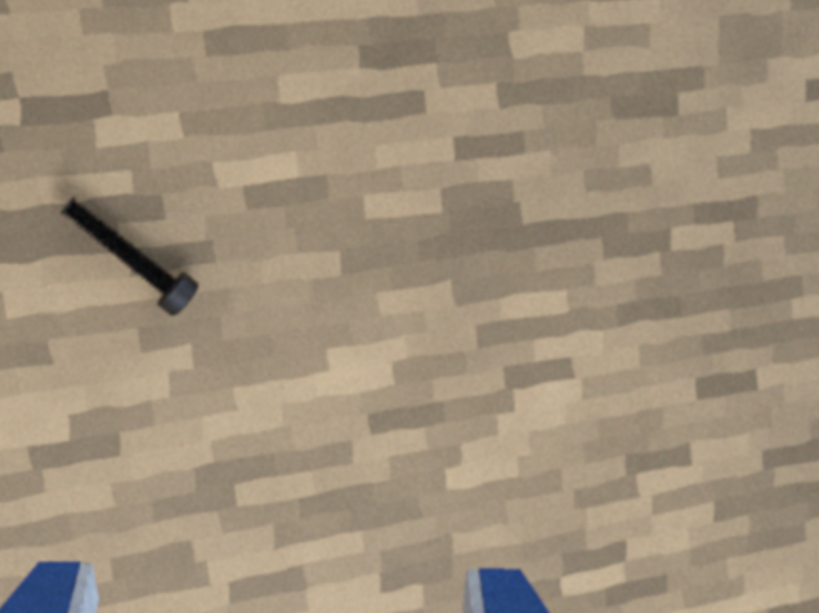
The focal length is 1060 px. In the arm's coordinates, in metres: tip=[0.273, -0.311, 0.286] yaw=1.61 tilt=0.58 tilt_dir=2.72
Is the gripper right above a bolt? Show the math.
Bolt: pixel (136, 259)
Going straight down, the gripper lands at: (93, 317)
Offset right in the image ≈ 0.014 m
Offset up in the image ≈ 0.020 m
Image right, in the arm's axes = (cos(yaw), sin(yaw)) = (cos(1.61), sin(1.61)) = (-0.039, 0.999)
Image up, in the arm's axes = (-sin(yaw), cos(yaw)) = (-0.999, -0.039)
Move = offset right × image right + offset up × image up = 0.014 × (-0.039, 0.999) + 0.020 × (-0.999, -0.039) = (-0.021, 0.013) m
New position = tip + move = (0.273, -0.311) + (-0.021, 0.013) = (0.252, -0.298) m
Distance to move = √((-0.021)² + 0.013²) = 0.025 m
Lined up (within 0.02 m)? 0.025 ≥ 0.02, so no
